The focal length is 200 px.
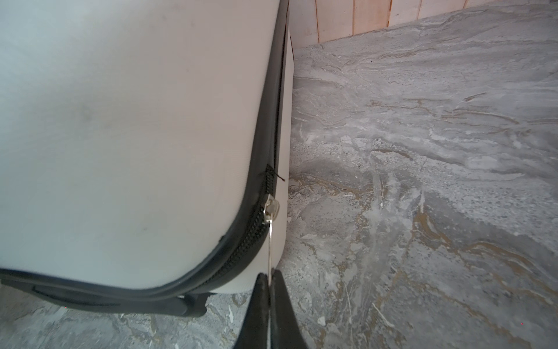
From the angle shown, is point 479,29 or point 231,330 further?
point 479,29

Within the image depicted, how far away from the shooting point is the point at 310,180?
0.758 feet

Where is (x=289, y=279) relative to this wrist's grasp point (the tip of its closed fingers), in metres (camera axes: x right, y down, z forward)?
(0.024, 0.042, 0.085)

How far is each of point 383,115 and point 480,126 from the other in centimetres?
9.1

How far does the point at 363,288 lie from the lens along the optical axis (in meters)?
0.159

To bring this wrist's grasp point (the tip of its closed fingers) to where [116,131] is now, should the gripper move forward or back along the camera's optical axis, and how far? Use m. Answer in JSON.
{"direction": "back", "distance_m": 0.040}

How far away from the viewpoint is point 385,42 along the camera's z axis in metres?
0.341

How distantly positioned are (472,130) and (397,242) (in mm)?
148

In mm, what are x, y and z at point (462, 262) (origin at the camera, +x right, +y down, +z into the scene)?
(152, 66, 149)

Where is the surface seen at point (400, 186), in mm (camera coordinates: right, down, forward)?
(136, 14, 195)

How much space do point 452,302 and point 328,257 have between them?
3.42 inches

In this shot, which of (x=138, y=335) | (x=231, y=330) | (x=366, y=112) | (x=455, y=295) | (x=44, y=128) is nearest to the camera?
(x=44, y=128)

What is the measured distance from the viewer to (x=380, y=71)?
30.2 cm

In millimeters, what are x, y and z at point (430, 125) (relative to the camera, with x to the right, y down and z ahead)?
(191, -49, 223)

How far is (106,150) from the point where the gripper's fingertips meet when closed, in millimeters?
81

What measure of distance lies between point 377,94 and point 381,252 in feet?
0.682

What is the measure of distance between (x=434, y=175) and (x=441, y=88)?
0.131 m

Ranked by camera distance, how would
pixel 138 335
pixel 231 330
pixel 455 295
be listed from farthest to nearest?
1. pixel 138 335
2. pixel 231 330
3. pixel 455 295

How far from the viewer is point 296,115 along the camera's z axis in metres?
0.303

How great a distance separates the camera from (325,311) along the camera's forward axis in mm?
158

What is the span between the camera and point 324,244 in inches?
7.35

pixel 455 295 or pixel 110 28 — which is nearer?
pixel 110 28

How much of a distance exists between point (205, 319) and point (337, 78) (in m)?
0.358

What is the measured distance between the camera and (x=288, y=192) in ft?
0.757

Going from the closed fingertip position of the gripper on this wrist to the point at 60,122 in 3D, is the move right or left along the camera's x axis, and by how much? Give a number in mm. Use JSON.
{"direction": "left", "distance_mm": 54}

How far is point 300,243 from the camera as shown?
19.4 centimetres

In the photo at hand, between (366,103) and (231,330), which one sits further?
(366,103)
